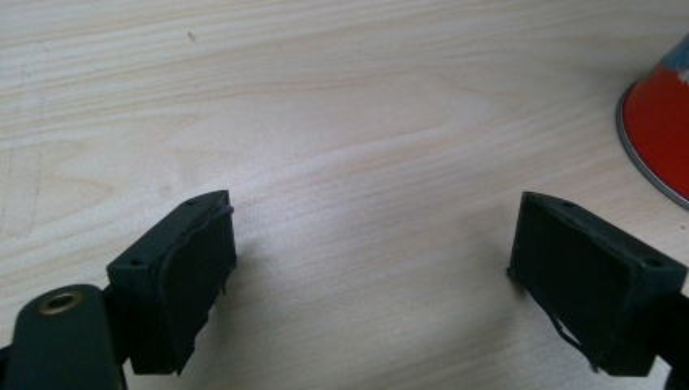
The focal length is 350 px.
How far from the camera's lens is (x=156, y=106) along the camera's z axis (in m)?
0.13

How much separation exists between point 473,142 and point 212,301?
0.313 feet

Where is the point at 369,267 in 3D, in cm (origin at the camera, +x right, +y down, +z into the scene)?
(0.7, 2.0, 9.9)

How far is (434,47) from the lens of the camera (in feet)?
0.47

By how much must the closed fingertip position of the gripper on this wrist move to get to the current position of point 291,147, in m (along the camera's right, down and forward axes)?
(-0.028, -0.024, 0.006)

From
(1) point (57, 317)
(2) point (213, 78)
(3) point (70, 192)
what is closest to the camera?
(1) point (57, 317)

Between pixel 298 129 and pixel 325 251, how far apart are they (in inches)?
1.81

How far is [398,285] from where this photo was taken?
0.319 ft

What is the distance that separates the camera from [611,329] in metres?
0.06

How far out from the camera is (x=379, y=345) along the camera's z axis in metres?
0.09

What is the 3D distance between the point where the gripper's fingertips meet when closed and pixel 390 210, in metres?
0.008

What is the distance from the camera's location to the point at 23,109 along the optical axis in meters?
0.13

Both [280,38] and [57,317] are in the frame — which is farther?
[280,38]

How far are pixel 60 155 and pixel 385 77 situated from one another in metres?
0.12

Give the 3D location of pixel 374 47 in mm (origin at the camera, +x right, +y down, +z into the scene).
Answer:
(12, -60, 144)

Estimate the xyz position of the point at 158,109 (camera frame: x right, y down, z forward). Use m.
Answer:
(-0.068, -0.031, 0.127)

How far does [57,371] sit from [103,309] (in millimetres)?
10

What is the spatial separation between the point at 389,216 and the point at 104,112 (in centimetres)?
10.9

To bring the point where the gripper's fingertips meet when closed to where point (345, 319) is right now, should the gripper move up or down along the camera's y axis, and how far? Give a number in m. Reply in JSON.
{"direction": "down", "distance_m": 0.025}

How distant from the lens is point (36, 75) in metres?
0.14

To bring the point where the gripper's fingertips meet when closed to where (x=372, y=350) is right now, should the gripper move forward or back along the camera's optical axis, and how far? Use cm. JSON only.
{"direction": "back", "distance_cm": 2.5}

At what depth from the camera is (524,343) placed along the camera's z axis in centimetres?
9.0

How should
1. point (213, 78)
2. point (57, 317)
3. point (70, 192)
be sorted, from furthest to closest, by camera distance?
point (213, 78), point (70, 192), point (57, 317)

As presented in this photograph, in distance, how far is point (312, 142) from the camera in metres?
0.12

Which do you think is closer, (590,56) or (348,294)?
(348,294)

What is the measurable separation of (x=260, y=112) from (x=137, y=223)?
5.4 cm
